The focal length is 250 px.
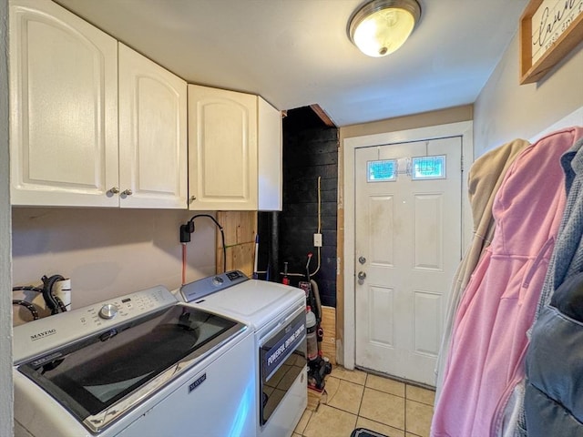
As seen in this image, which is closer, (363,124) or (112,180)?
(112,180)

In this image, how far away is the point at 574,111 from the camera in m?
0.68

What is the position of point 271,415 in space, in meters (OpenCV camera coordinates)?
(-0.11, 1.03, 1.31)

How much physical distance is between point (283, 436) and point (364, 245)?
1454mm

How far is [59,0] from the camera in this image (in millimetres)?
863

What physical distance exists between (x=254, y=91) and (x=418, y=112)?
1.29 m

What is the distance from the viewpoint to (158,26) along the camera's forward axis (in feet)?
3.29

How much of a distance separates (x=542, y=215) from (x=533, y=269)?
0.45 ft

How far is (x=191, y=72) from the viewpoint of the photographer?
1323mm

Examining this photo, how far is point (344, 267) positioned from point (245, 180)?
1.23 meters

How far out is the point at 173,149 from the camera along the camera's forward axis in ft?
4.25

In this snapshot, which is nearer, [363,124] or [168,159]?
[168,159]

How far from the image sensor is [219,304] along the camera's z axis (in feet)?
4.50

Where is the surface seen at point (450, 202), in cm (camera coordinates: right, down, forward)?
(122, -12, 192)

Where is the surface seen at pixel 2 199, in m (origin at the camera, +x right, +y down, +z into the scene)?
(-0.39, -0.03, 0.34)

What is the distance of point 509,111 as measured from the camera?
1139 millimetres

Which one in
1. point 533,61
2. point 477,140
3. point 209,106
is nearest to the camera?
point 533,61

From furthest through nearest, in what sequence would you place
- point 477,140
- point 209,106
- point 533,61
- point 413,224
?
point 413,224 > point 477,140 > point 209,106 > point 533,61

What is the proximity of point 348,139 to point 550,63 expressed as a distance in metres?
1.50

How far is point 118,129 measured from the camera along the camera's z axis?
41.2 inches

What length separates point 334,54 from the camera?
3.90ft

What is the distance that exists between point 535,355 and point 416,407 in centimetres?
191

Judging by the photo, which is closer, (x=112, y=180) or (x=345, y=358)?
(x=112, y=180)
